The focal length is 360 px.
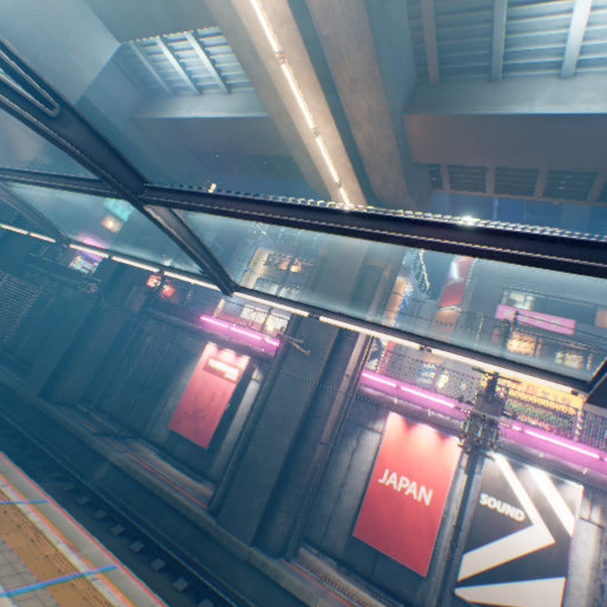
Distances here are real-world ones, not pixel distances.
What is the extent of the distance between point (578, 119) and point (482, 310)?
18.0 meters

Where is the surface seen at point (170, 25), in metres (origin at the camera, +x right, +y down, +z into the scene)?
(-4.27, -8.97, 11.56)

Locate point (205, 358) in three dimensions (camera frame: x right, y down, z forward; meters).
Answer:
(-4.85, 2.71, 18.44)

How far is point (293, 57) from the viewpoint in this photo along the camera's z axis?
9.00m

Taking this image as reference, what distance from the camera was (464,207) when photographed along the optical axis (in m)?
41.4

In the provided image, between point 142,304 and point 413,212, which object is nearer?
point 413,212

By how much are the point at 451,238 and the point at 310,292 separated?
11922 millimetres

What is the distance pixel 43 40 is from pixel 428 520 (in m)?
19.9

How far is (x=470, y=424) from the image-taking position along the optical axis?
899cm

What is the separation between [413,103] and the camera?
435 inches

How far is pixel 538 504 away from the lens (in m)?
11.2

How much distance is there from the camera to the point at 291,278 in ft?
119

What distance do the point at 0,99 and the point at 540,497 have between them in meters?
15.4

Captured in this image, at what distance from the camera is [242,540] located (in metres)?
12.3

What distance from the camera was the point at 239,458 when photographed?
1390 cm

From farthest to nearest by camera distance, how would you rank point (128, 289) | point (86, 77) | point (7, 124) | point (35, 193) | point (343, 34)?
point (35, 193) > point (128, 289) > point (86, 77) > point (7, 124) > point (343, 34)

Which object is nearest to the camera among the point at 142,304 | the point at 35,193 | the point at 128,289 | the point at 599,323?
the point at 142,304

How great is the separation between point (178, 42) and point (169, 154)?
6842 millimetres

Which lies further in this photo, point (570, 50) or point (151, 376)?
point (151, 376)

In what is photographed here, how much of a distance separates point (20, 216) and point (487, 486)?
112 ft

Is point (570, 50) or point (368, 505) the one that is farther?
point (368, 505)

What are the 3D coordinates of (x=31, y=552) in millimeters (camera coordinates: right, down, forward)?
(-5541, 5060, 7855)

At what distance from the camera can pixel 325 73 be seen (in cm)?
954
